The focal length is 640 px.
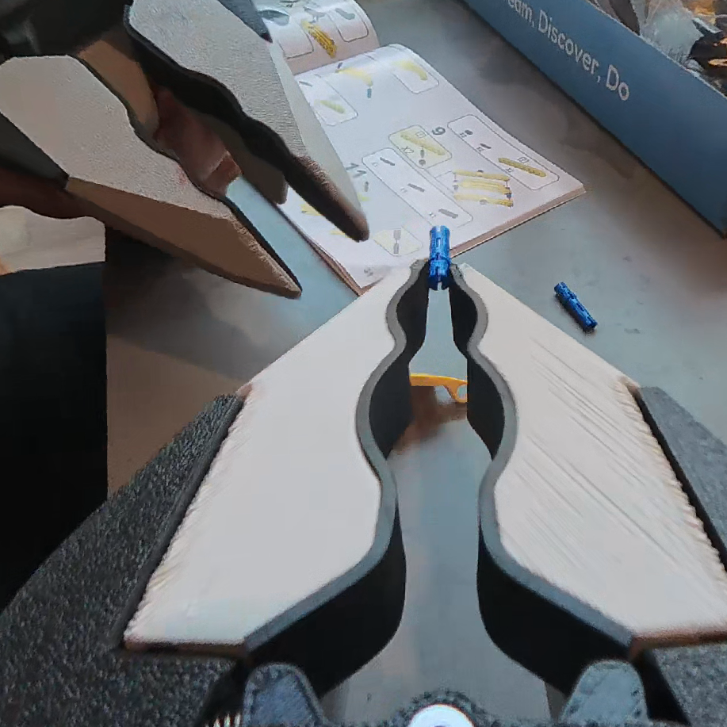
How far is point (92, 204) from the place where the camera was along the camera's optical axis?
0.17m

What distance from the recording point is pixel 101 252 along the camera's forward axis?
4.575ft

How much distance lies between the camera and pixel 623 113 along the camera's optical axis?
0.30 metres

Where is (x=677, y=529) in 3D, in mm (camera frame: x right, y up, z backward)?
(37, -19, -72)

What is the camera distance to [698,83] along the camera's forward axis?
9.74 inches

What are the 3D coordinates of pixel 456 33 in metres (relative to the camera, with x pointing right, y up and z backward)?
(0.065, 0.223, -0.412)

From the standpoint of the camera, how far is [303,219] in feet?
0.96

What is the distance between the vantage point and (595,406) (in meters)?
0.09

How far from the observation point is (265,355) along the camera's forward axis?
0.24 meters

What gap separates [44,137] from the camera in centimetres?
17.6

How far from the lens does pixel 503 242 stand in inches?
10.84
